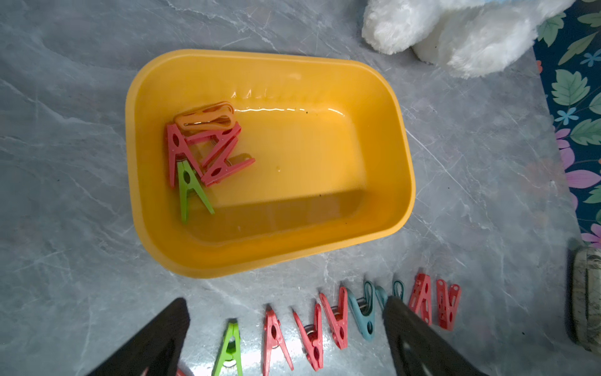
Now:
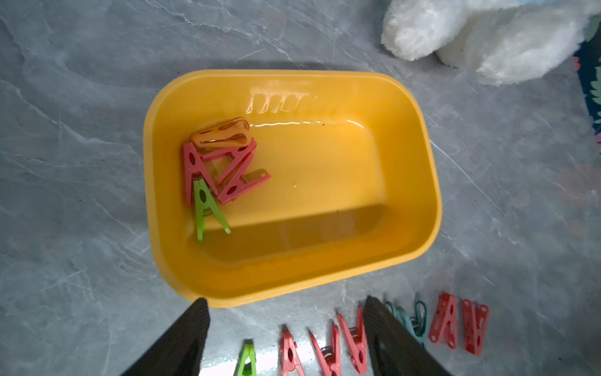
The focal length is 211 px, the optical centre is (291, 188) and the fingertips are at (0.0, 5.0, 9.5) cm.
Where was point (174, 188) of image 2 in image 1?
[157, 169]
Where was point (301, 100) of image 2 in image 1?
[285, 86]
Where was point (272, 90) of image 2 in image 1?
[256, 75]
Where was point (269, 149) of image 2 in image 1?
[254, 134]
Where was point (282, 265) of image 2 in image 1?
[266, 244]
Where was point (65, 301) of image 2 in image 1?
[42, 282]
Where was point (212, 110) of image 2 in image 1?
[196, 93]
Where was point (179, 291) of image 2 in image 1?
[165, 265]
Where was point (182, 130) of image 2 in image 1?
[165, 112]
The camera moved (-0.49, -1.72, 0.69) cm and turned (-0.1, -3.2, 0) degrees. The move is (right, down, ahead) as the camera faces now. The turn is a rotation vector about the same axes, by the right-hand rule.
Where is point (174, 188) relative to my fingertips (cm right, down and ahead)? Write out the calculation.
In image 1: (157, 169)
Lens distortion: small
Corrected for the turn = (157, 169) rotated by (0.1, 3.2, 0) degrees = (173, 169)
Shift in y = 169 - 188 = -19 px
Pixels from centre = 169 - 188 = -19 px
Depth = (focal length · move down - pixels from centre · move ahead) / shift = (211 · (-1.72) - (-19) · 0.69) / (-19) = (-362.92 - (-13.11)) / (-19) = -349.81 / (-19) = 18.4 cm
Right of the camera = (x - centre x) · depth / focal length = (174 - 291) · 18.4 / 211 = -10.2 cm
Down from the camera = (y - centre y) · depth / focal length = (188 - 188) · 18.4 / 211 = 0.0 cm
Offset = (right, down, depth) - fingertips = (-10.2, 0.0, 18.4) - (0.0, 5.0, 9.5) = (-10.2, -5.0, 8.9) cm
Between the fingers? no
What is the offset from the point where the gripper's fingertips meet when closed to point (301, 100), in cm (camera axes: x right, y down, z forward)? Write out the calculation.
In image 1: (285, 86)
Lens distortion: small
Corrected for the turn = (285, 86) rotated by (0.1, 3.2, 0) degrees = (297, 86)
Shift in y = 86 - 100 = -14 px
Pixels from centre = 86 - 188 = -102 px
Depth = (focal length · move down - pixels from centre · move ahead) / shift = (211 · (-1.72) - (-102) · 0.69) / (-14) = (-362.92 - (-70.38)) / (-14) = -292.54 / (-14) = 20.9 cm
Right of the camera ≈ 1.1 cm
Down from the camera ≈ -8.2 cm
Offset = (right, down, depth) - fingertips = (1.1, -8.2, 20.9) - (0.0, 5.0, 9.5) = (1.1, -13.2, 11.4) cm
Between the fingers? no
